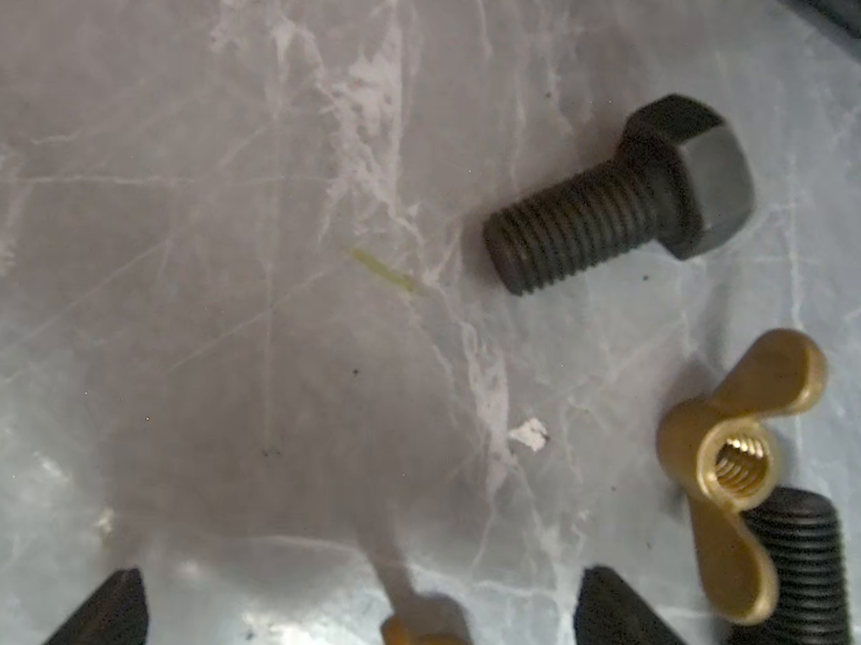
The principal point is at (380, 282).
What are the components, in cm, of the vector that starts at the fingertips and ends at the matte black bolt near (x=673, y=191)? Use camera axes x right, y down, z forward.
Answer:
[5.2, -6.4, 0.0]
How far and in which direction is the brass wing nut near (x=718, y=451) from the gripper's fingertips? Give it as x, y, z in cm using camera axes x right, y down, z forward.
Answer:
[7.2, -1.8, 1.9]
